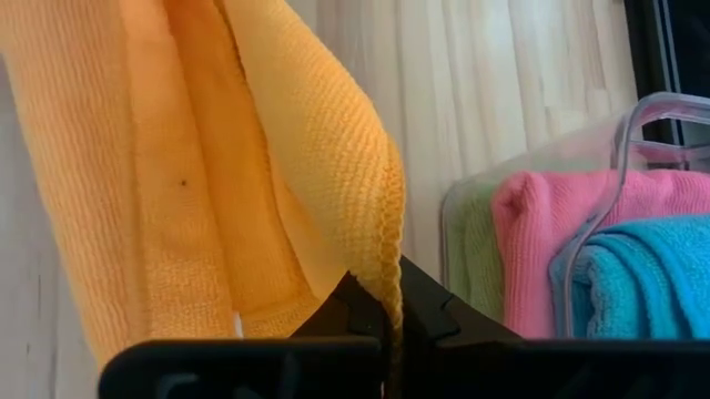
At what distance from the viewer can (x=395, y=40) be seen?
0.705ft

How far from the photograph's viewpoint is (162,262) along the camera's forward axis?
0.439ft

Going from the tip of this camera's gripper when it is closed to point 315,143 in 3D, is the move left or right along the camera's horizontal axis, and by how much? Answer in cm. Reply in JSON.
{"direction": "left", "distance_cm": 2.1}

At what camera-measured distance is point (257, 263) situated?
0.15m

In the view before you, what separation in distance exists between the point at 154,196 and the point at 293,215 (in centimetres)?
5.3

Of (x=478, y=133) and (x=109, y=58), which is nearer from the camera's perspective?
(x=109, y=58)

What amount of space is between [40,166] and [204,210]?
0.06 metres

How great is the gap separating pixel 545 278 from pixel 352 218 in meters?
0.10

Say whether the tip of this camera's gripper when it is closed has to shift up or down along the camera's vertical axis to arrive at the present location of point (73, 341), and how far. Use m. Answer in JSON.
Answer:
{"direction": "down", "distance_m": 0.036}

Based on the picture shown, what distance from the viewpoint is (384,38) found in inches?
8.34

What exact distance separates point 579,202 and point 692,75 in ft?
0.79

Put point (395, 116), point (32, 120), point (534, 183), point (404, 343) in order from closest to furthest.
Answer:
point (404, 343), point (32, 120), point (534, 183), point (395, 116)

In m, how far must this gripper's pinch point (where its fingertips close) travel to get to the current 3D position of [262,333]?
0.08

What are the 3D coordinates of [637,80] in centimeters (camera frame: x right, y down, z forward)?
(23.9, -10.2, 30.0)

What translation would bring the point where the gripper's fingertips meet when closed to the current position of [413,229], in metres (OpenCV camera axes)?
(0.023, -0.003, 0.094)

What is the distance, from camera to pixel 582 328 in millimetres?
139

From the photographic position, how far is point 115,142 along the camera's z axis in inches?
5.25

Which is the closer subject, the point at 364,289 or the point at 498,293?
the point at 364,289

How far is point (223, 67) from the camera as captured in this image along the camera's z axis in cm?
15.6

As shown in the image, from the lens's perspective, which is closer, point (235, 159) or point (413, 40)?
point (235, 159)

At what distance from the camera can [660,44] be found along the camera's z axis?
0.953ft

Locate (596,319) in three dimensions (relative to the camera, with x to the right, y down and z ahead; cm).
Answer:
(9.1, 4.4, 13.3)

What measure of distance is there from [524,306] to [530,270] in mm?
16

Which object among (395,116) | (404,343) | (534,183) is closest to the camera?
(404,343)

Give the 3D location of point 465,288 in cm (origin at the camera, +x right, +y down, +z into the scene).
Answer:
(5.9, 4.6, 18.8)

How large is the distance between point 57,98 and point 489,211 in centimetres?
18.4

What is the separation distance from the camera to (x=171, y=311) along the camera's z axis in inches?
5.20
